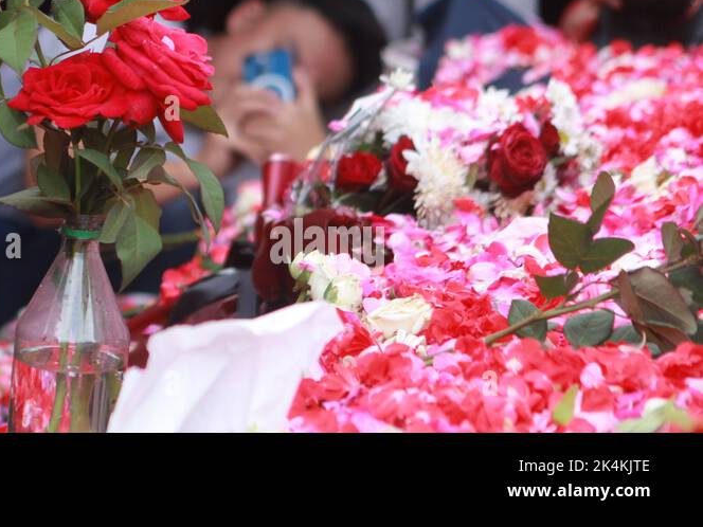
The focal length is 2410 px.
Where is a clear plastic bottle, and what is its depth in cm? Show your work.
Position in the image: (70, 343)
Opposite edges: (56, 431), (89, 219)
Apparent size = sqrt((89 - 56)^2 + (431 - 219)^2) = 215 px
Actual size ≈ 16.2 cm
Depth = focal length * actual size / apparent size = 2410 * 16.2 / 215 = 181.6 cm
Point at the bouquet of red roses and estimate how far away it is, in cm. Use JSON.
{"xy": [88, 65], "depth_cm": 178.5}
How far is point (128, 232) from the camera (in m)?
1.80
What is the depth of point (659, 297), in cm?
178.3
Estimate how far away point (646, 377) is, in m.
1.71
